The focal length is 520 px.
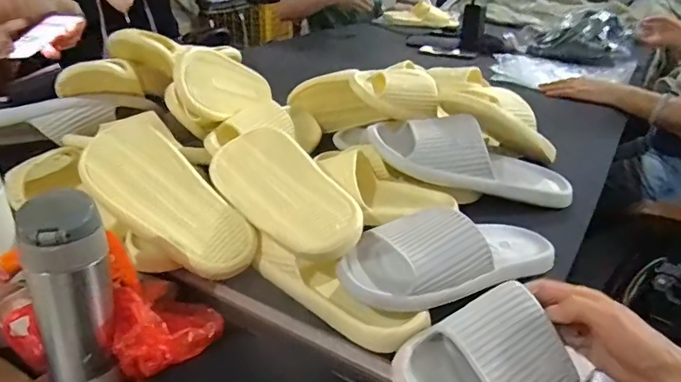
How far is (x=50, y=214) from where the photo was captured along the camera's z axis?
41.7cm

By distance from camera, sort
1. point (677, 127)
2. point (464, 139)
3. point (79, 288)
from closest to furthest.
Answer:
point (79, 288)
point (464, 139)
point (677, 127)

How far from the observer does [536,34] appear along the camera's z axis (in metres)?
1.601

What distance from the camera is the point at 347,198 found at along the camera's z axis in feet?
1.681

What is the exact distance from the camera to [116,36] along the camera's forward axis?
2.332 feet

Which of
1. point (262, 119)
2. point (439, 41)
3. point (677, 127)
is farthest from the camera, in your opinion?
point (439, 41)

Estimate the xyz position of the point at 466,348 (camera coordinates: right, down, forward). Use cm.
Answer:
(10.1, 12.6, 41.2)

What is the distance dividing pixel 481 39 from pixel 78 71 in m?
1.329

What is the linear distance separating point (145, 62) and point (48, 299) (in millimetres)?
412

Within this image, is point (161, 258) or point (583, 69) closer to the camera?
point (161, 258)

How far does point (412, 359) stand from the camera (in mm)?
415

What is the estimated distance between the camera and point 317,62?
1.789 m

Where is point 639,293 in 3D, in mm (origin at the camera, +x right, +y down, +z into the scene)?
(551, 188, 949)

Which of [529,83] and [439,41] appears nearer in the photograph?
[529,83]

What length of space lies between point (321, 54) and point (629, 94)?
98.3cm

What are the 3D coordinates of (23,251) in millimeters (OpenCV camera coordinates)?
(-258, 50, 420)

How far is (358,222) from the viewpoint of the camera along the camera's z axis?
1.622 ft

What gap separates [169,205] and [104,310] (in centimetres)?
13.1

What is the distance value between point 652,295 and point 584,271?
0.312 meters

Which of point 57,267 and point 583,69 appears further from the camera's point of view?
point 583,69

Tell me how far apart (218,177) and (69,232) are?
0.215 m

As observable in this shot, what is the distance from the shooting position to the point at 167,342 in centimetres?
46.3

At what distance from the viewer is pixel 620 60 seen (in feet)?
4.551
